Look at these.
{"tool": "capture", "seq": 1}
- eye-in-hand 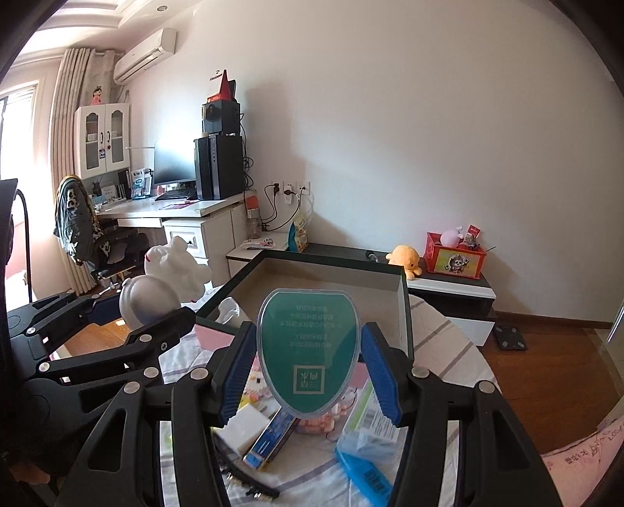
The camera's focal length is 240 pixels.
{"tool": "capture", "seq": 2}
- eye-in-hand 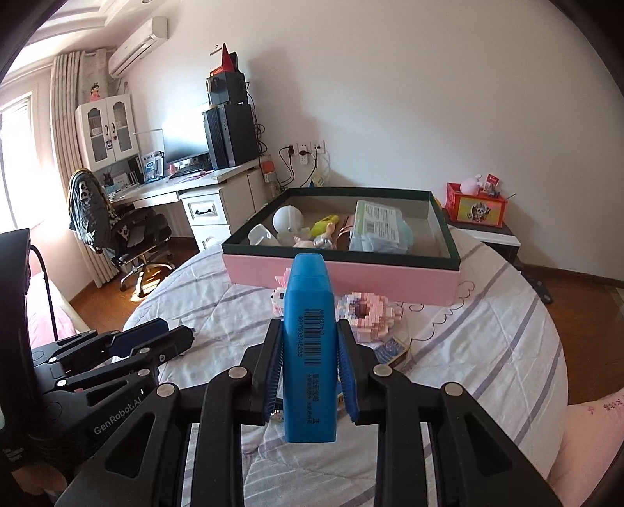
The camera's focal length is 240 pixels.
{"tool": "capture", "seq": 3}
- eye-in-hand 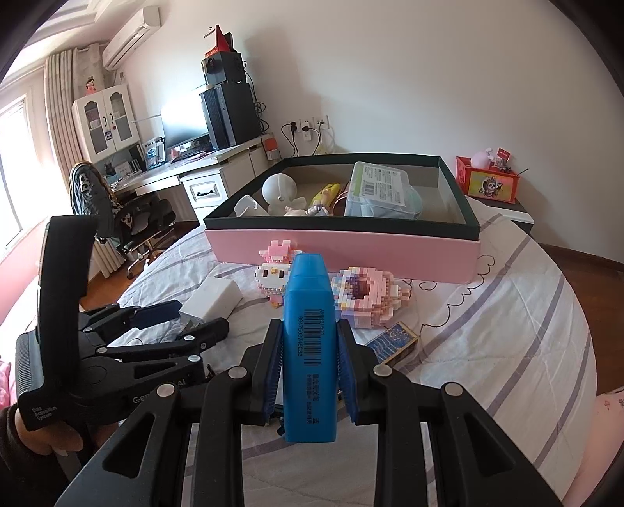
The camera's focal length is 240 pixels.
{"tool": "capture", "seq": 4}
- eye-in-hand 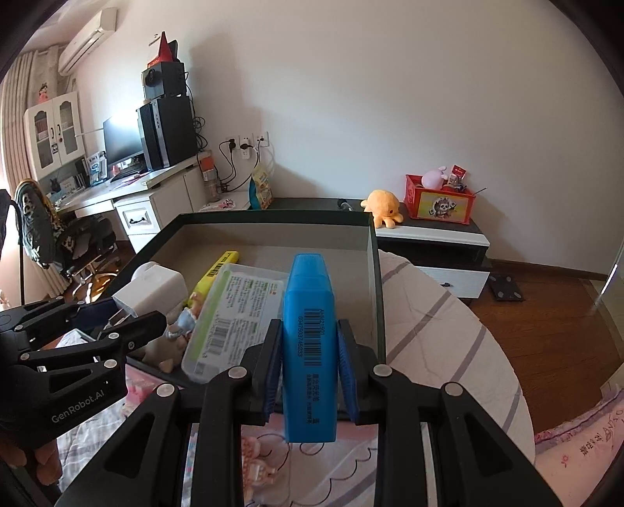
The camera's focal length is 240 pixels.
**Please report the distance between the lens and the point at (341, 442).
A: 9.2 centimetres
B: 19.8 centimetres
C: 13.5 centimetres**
C

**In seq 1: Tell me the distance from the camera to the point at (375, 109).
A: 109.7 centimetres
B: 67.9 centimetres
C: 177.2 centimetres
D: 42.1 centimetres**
A

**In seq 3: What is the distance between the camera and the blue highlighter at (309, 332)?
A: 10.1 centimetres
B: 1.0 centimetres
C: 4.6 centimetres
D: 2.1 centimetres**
A

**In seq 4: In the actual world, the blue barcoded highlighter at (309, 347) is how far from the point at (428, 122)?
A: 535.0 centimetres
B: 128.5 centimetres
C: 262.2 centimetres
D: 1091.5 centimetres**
B

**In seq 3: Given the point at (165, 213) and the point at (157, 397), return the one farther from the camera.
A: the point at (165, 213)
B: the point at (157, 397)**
A

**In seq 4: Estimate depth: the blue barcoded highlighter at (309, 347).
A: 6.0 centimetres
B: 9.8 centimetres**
B

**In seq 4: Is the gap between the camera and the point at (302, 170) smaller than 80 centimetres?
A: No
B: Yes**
A

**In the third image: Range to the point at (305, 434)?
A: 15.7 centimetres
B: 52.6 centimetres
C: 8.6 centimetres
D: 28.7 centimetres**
C

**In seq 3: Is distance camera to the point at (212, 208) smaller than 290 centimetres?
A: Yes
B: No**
A

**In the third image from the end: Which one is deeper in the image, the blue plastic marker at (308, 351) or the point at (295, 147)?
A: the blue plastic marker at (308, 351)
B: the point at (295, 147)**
B

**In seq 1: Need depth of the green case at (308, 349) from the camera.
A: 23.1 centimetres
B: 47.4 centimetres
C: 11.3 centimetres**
C

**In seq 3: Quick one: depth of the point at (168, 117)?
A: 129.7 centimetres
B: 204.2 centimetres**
A

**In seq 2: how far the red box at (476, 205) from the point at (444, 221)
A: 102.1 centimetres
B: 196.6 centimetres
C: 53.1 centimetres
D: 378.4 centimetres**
A

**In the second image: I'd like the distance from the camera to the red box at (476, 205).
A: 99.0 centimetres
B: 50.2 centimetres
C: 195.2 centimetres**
A

